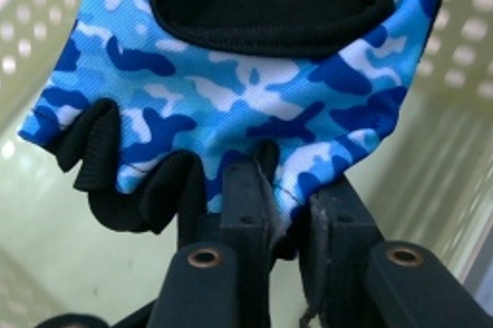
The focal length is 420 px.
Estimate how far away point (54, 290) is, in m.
0.215
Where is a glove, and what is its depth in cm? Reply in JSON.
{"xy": [246, 41], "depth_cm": 8.4}
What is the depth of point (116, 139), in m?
0.094
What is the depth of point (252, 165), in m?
0.094
